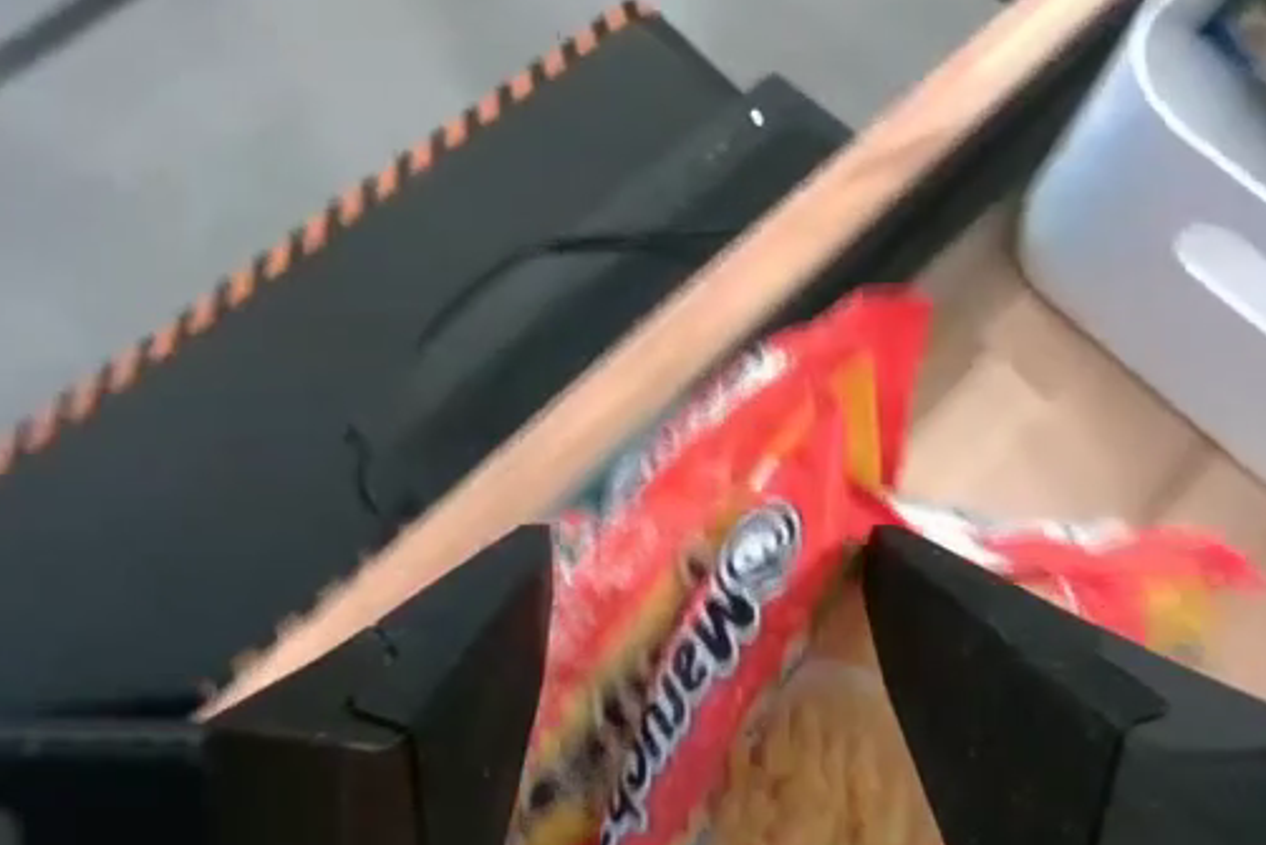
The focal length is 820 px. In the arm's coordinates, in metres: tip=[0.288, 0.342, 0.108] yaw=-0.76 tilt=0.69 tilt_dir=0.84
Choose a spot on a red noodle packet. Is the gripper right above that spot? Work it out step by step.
Red noodle packet: at (725, 568)
Going straight down, the gripper lands at: (719, 569)
Offset right in the picture ≈ 0.001 m
Offset up in the picture ≈ 0.000 m
Picture right, in the arm's axes = (cos(yaw), sin(yaw)) = (cos(-0.76), sin(-0.76)) = (0.725, -0.689)
Picture up, in the arm's axes = (-sin(yaw), cos(yaw)) = (0.689, 0.725)
Move = offset right × picture right + offset up × picture up = 0.001 × (0.725, -0.689) + 0.000 × (0.689, 0.725) = (0.001, -0.001) m
Goal = tip + move = (0.288, 0.342) + (0.001, -0.001) = (0.289, 0.341) m
Distance to move = √(0.001² + (-0.001)²) = 0.001 m
Lined up (within 0.02 m)? 0.001 < 0.02, so yes
